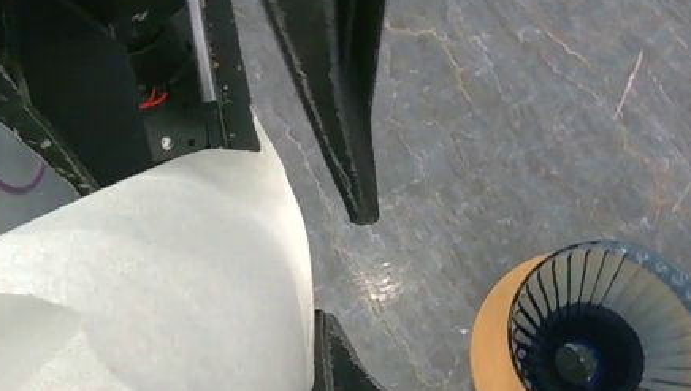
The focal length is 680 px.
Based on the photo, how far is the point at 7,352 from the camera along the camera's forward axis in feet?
0.347

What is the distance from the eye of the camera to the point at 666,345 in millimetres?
343

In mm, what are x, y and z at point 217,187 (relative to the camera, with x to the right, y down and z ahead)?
(-25, -1, 135)

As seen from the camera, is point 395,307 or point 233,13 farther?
point 233,13

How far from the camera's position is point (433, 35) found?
619 millimetres

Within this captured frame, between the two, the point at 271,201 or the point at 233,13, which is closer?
the point at 271,201

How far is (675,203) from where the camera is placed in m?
0.540

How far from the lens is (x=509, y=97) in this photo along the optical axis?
0.588 metres

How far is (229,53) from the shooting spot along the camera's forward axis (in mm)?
633

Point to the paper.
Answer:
(78, 325)

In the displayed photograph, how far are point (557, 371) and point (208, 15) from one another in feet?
1.495

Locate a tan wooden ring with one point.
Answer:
[493,375]

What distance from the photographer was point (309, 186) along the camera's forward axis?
0.572 meters

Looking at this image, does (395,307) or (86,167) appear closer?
(86,167)

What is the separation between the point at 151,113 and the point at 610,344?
42.1cm

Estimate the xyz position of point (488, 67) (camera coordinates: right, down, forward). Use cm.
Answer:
(12.2, -10.9, 60.1)

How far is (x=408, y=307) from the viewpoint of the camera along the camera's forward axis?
52.6 cm

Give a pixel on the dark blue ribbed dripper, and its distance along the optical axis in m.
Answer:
(614,341), 0.373 m

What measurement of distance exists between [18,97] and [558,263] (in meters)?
0.266

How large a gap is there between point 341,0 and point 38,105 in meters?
0.074
